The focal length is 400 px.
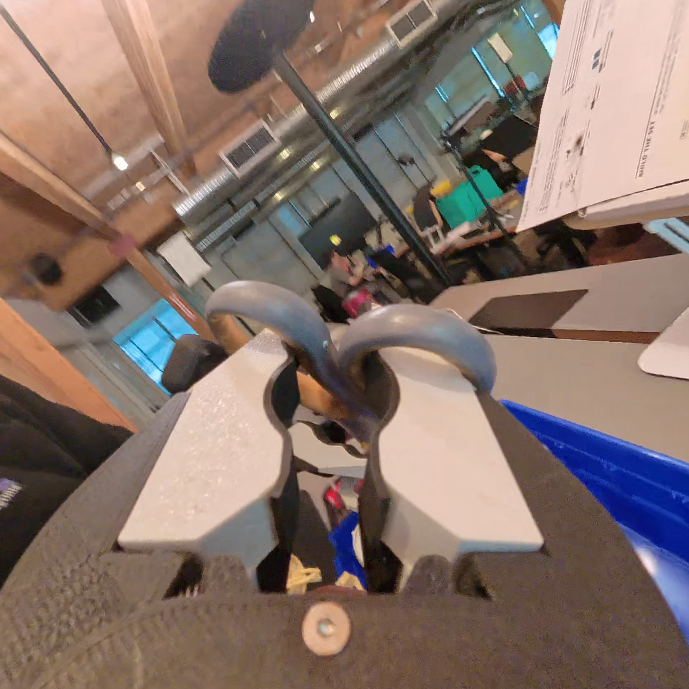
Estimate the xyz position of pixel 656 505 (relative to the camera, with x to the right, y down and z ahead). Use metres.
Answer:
(0.196, 0.102, 0.260)

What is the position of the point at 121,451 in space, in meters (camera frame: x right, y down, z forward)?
(-0.043, 0.021, 0.076)

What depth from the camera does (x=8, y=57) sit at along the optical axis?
2496 mm

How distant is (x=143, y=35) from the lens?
2593 mm

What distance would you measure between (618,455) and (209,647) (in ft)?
0.95

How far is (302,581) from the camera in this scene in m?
0.34

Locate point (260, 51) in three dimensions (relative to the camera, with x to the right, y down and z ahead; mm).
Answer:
(-263, -906, 1254)

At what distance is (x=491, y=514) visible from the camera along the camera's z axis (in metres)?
0.07

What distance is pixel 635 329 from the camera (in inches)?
19.65

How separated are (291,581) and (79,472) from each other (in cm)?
20.2

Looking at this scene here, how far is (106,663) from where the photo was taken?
45 millimetres

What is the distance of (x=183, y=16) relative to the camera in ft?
10.71

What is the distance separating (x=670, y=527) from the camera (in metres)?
0.26

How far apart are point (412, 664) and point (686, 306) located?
1.899 ft

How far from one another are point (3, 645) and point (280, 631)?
0.116 ft

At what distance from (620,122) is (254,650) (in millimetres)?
477

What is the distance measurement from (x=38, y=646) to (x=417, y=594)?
1.93 inches

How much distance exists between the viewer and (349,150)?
4.286 ft
